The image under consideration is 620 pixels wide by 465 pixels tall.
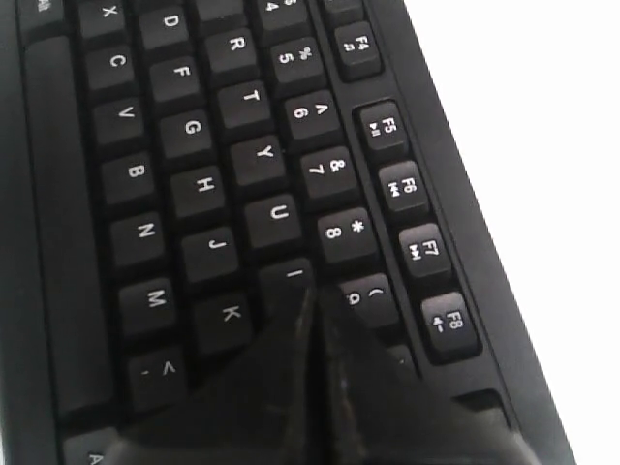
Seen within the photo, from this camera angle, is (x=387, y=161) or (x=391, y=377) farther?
(x=387, y=161)

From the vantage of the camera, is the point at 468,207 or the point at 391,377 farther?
the point at 468,207

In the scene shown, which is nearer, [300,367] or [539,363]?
[300,367]

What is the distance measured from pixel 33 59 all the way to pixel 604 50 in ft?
0.63

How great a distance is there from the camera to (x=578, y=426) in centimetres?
13.5

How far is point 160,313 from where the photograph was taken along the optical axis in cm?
12.8

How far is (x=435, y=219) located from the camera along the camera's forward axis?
132 mm

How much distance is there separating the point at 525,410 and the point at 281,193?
8.4 centimetres

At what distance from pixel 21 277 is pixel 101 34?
79mm

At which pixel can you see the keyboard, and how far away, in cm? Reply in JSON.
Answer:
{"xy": [195, 194], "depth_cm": 13.7}

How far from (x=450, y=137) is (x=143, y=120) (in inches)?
3.61

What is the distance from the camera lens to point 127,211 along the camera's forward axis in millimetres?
138

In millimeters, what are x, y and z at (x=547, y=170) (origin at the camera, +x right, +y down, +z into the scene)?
(77, -14, 156)

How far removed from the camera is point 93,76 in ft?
0.49

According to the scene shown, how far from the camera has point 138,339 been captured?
0.418ft

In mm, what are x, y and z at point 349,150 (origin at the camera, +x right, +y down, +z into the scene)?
(12, -18, 140)

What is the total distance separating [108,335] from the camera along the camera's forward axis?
0.420 feet

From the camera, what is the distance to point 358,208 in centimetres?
13.2
